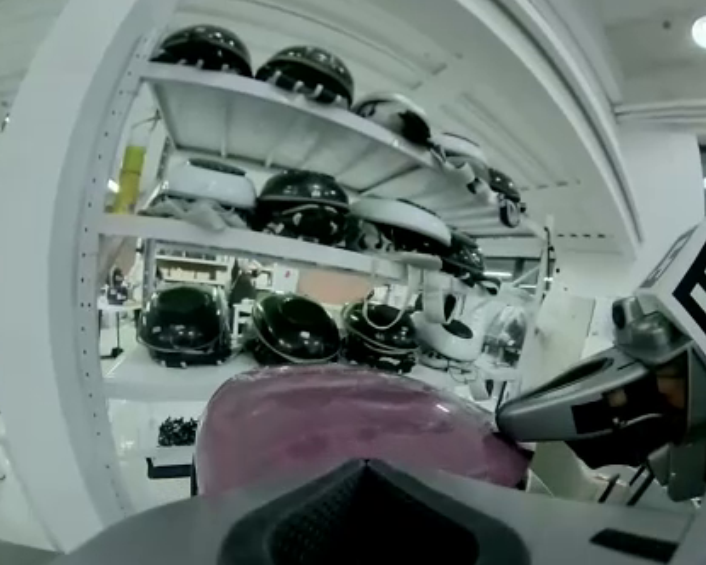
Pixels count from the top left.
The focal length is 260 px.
Tell me how far into the scene the spot at column 472, row 349 sits, measured from the camera. Tell me briefly.
Answer:
The camera is 110.4 cm from the spot at column 472, row 349.
By what amount is the spot at column 580, row 298 deeper than the spot at column 346, row 252? Tell me briefly.
Answer:
Roughly 241.5 cm.
Is the spot at column 483, row 279 further back in the scene than the spot at column 237, row 210? Reply YES or NO.
Answer:
YES
Can you tell how far the spot at column 502, row 130 is from the camera? Tell me briefly.
Answer:
193.6 cm, roughly.
does the spot at column 480, row 206 sit further than 200 cm away from the lens
Reply YES or NO.
Answer:
NO
